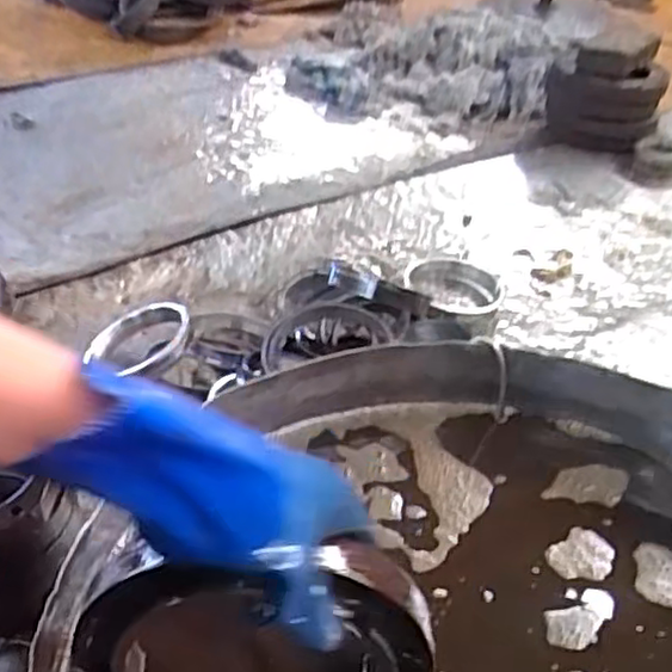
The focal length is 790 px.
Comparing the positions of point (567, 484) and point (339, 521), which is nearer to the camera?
point (339, 521)

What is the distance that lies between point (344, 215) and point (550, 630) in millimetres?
1146

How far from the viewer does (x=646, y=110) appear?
6.014 ft

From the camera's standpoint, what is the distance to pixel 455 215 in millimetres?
1655

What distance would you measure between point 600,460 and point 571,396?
0.198ft

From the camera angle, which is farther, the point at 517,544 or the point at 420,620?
the point at 517,544

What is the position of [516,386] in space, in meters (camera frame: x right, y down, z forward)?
(0.158, 0.047, 0.713)

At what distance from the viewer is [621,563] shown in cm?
59.8

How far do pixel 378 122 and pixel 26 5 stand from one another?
1.284 meters

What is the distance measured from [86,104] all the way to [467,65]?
3.061 ft

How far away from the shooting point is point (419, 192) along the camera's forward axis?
5.400 ft

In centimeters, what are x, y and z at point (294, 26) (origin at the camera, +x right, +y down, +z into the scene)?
(-12.7, -85.8, 249.2)

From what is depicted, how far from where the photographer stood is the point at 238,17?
251.7 cm

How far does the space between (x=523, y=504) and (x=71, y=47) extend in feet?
7.109

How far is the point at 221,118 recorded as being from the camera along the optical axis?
6.632 ft

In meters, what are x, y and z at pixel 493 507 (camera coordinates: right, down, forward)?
(0.128, 0.141, 0.640)

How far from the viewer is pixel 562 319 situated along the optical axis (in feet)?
4.627

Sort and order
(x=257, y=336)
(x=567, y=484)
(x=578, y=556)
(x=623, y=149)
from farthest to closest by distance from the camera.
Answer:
(x=623, y=149) → (x=257, y=336) → (x=567, y=484) → (x=578, y=556)

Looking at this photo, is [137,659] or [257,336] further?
[257,336]

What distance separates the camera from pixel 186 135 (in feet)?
6.452

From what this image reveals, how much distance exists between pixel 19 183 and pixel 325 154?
26.45 inches

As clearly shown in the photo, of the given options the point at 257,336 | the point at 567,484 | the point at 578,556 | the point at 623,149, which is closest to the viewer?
the point at 578,556

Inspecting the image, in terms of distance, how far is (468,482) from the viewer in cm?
65.6
